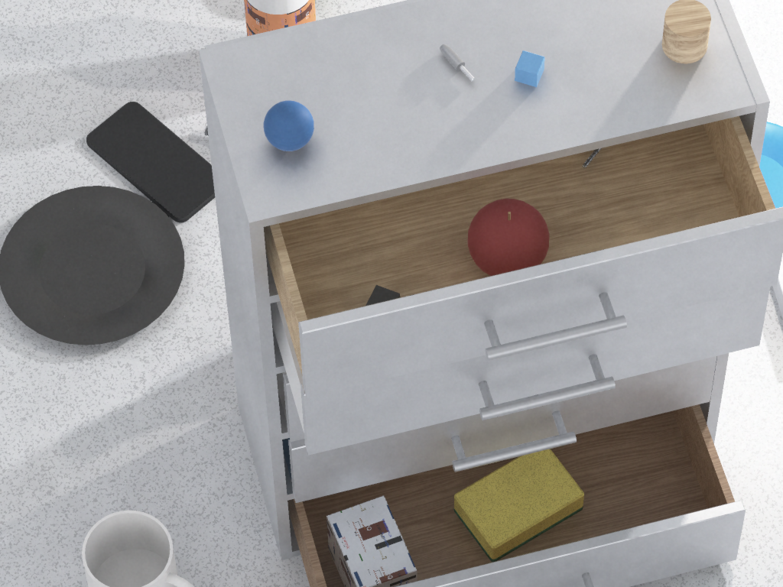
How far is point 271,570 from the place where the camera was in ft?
10.406

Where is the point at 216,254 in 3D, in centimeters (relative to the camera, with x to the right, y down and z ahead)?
(-18.8, -4.2, 336.5)

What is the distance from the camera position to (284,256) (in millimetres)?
2649

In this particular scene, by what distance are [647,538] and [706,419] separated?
0.173 metres

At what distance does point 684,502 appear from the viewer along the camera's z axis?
318.9 centimetres

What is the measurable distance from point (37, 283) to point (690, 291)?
2.957ft

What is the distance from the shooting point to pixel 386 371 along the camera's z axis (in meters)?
2.679

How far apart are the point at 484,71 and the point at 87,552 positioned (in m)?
0.716

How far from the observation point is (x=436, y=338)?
2.654m

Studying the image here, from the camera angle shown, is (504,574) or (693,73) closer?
(693,73)

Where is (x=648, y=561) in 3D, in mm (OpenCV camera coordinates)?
(254, 265, 3103)

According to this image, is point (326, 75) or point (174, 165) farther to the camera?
point (174, 165)

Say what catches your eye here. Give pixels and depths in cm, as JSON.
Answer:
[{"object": "plate", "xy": [91, 265], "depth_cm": 335.4}, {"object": "cube", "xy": [529, 69], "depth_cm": 267.8}]

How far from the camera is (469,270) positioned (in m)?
2.743

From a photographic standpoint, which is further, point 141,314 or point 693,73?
point 141,314

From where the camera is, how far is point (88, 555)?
122.66 inches

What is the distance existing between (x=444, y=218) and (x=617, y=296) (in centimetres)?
18.7

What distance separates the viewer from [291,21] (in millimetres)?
3356
